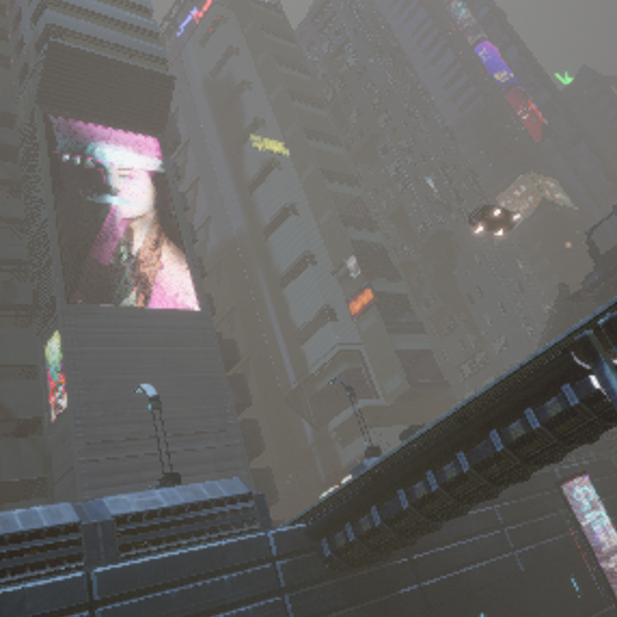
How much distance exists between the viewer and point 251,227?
73.4 m

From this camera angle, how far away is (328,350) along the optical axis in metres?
63.3

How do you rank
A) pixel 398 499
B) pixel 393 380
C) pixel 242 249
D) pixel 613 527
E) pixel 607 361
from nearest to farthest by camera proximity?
pixel 607 361 → pixel 398 499 → pixel 613 527 → pixel 393 380 → pixel 242 249

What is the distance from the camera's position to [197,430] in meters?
39.0

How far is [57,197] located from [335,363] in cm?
2786

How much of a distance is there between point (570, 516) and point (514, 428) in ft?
59.7

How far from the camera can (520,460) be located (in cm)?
1982

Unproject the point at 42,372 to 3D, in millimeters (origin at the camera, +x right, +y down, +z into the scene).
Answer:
(-13885, 2880, 38637)

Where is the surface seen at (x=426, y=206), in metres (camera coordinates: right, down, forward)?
(13.55, -12.05, 77.55)

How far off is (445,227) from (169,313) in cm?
4362

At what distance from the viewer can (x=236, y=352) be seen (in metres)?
47.4

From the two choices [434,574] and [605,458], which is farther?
[605,458]

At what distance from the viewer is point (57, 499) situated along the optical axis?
3566 cm

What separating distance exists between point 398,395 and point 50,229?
1296 inches

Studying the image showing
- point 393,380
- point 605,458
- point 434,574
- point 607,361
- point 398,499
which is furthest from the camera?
point 393,380

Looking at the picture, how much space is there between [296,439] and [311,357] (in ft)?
24.3

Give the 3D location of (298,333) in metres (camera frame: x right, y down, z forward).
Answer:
(-0.75, 1.73, 67.14)

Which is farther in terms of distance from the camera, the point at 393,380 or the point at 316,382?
the point at 316,382

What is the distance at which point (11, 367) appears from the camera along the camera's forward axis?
38.5 m

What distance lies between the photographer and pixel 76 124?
68.3 metres

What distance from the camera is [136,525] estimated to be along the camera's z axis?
22.9 m

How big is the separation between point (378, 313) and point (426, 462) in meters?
41.7

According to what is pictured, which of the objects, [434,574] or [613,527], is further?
[613,527]
